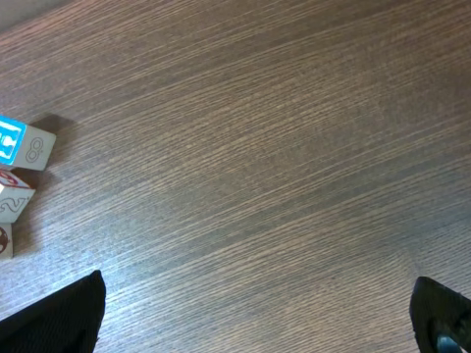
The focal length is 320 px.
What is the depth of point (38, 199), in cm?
24.1
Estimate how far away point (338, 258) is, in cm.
21.8
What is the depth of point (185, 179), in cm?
23.4
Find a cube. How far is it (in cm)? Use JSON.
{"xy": [16, 143], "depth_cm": 21.6}
